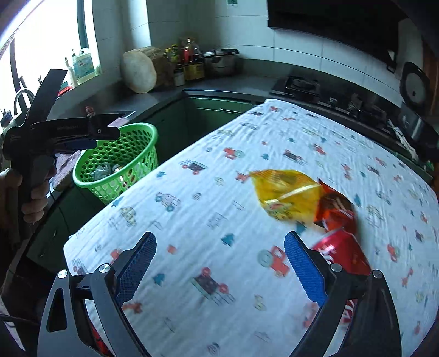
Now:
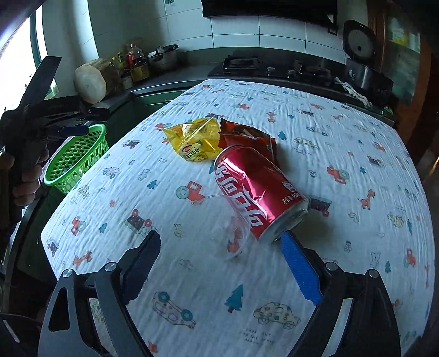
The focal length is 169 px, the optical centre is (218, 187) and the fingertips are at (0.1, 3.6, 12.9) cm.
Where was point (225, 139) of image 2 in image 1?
[322, 210]
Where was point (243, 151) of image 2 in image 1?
[348, 240]
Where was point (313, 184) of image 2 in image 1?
[376, 263]
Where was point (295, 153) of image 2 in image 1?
[367, 224]
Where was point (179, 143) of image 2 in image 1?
[269, 196]
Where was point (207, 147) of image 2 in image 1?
[296, 207]
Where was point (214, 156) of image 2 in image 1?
[299, 216]
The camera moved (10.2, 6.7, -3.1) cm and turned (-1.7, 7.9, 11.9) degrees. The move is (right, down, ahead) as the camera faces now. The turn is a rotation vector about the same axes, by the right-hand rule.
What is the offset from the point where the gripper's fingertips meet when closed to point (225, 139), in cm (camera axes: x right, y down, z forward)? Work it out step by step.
Match in image 1: (322, 210)
Lens distortion: too large to triangulate
Depth ≈ 22.4 cm
Right of the camera = (x - centre x) * depth / focal length = (225 - 218) * 22.4 / 169 = 0.9 cm
Down from the camera = (y - centre y) * depth / focal length = (139 - 187) * 22.4 / 169 = -6.4 cm
From the fingertips = (right, down, depth) - fingertips = (0.9, -6.4, 22.4) - (0.1, 3.6, 12.9) = (0.8, -10.0, 9.5) cm
Between the fingers? no
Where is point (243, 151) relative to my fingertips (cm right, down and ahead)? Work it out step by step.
Match in image 1: (348, 240)
Lens distortion: too large to triangulate
Depth ≈ 18.9 cm
Right of the camera = (x - centre x) * depth / focal length = (243 - 218) * 18.9 / 169 = 2.8 cm
Down from the camera = (y - centre y) * depth / focal length = (151 - 187) * 18.9 / 169 = -4.0 cm
From the fingertips = (right, down, depth) - fingertips = (2.8, -4.0, 18.9) - (0.1, 3.6, 12.9) = (2.7, -7.6, 6.0) cm
Between the fingers? no
